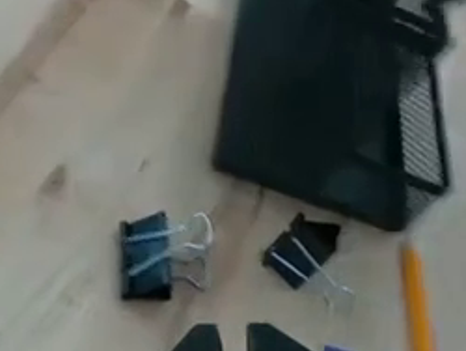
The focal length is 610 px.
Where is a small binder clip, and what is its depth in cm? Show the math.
Position in the image: (151, 254)
Opposite edges: (166, 217), (166, 299)
Size in the image = 299 - 217 = 82 px
Real size: about 3.4 cm
Distance from the camera = focal length * real size / size in the image = 610 * 3.4 / 82 = 25.3 cm
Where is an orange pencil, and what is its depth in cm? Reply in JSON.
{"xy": [412, 266], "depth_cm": 29.2}
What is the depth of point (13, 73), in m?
0.273
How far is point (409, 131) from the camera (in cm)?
30.4
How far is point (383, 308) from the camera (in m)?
0.275
